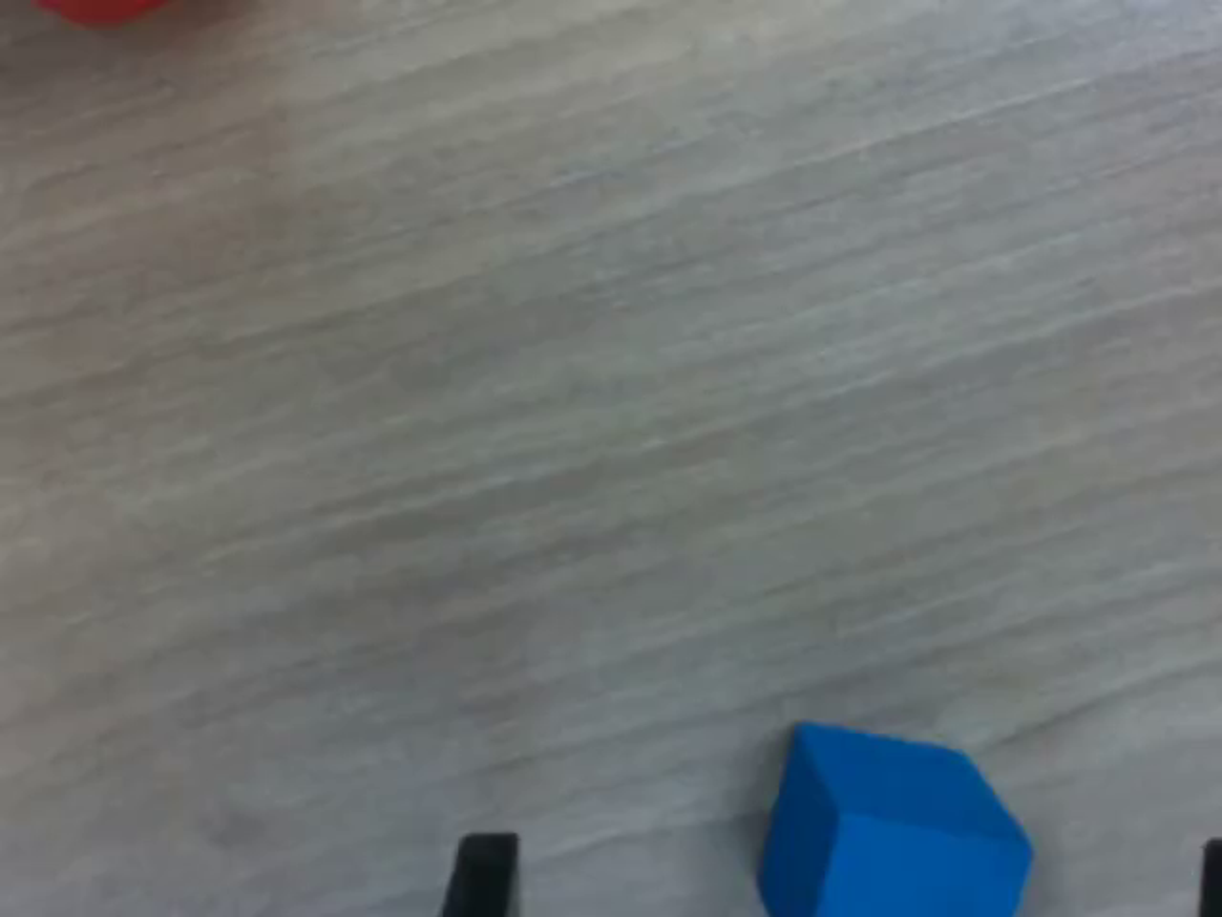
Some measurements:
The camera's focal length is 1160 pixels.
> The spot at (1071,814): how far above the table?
0 mm
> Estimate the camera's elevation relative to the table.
152 mm
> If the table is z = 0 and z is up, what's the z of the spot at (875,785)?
16 mm
